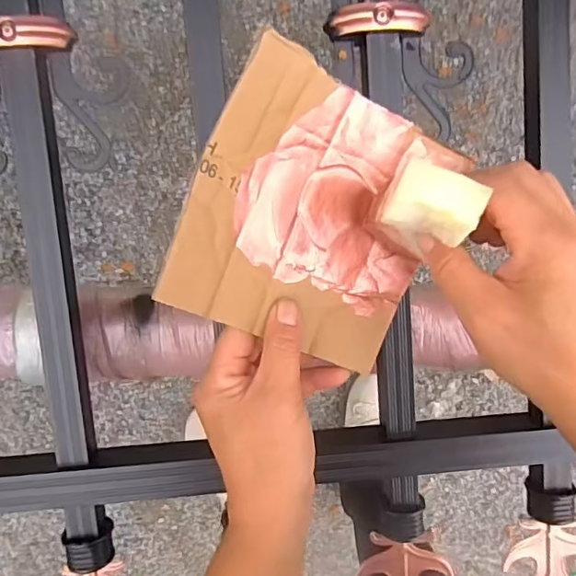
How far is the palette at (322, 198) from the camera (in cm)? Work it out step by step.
Endpoints: (296, 43), (168, 305)
True size: about 17.3 cm
Size in the image = sqrt((296 - 168)^2 + (305 - 43)^2) = 292 px
Focal length: about 530 px
Depth = focal length * true size / size in the image = 530 * 17.3 / 292 = 31.4 cm
